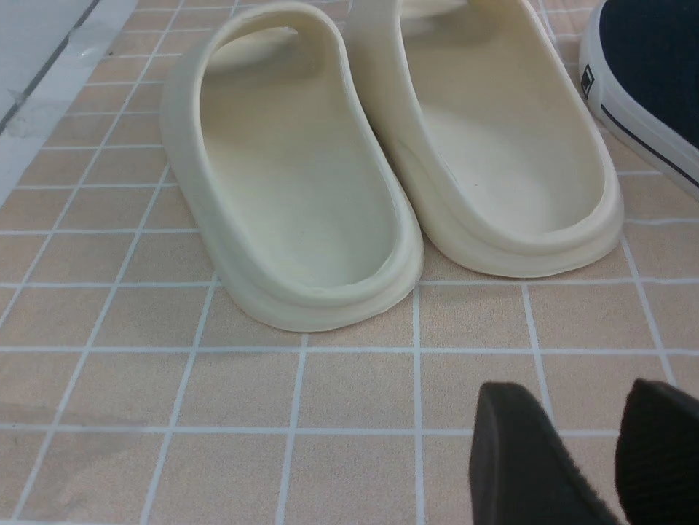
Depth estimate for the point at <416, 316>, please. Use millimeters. About 289 millimeters from the camera.
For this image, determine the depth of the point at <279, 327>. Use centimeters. It's 28.3 centimeters away.
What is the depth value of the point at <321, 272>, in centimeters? 28.5 centimeters from the camera.
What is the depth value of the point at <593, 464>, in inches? Looks like 9.2 inches.
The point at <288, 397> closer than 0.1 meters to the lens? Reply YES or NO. NO
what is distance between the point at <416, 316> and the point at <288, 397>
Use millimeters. Estimated: 68 millimeters.
